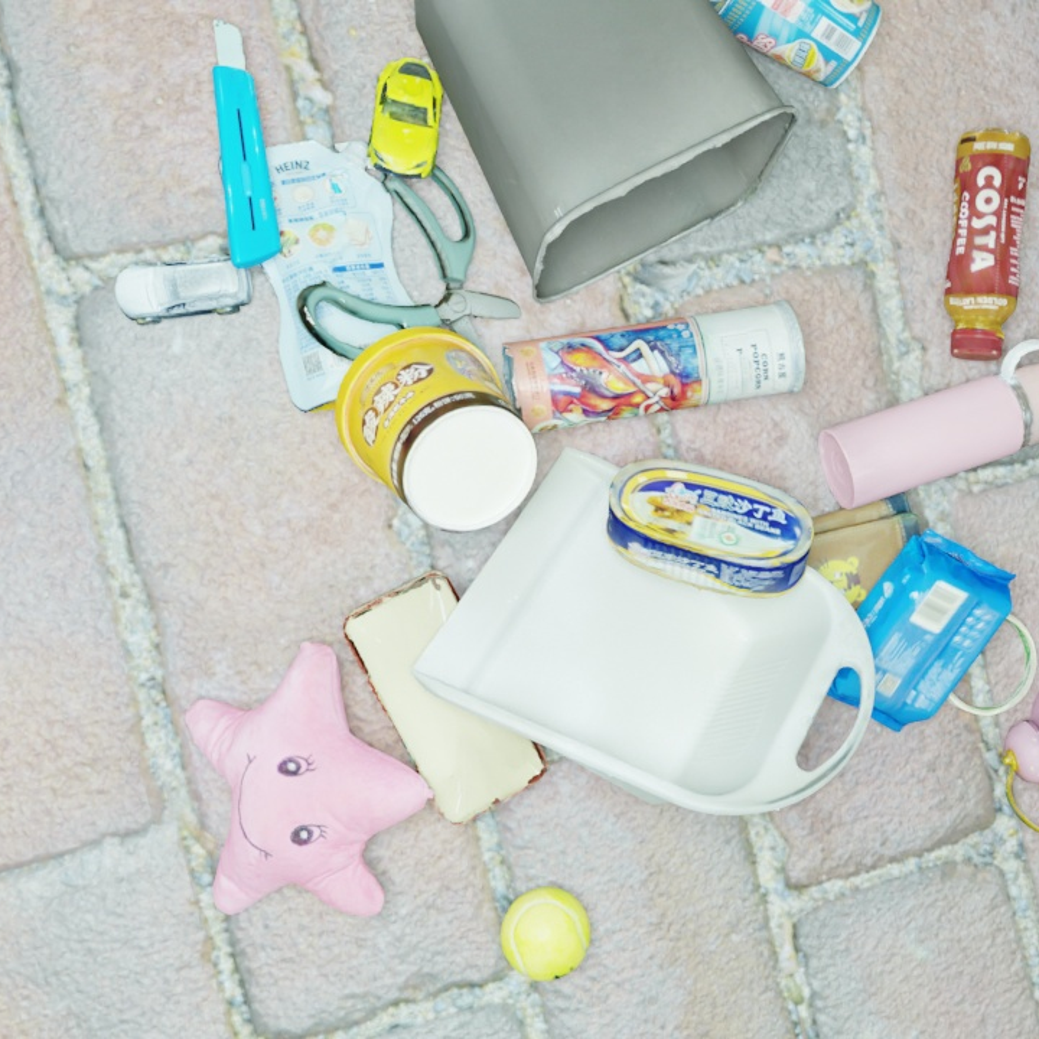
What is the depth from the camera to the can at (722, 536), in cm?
93.3
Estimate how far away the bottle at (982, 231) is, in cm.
104.0
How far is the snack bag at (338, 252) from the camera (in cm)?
94.4
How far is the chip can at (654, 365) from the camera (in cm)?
97.6
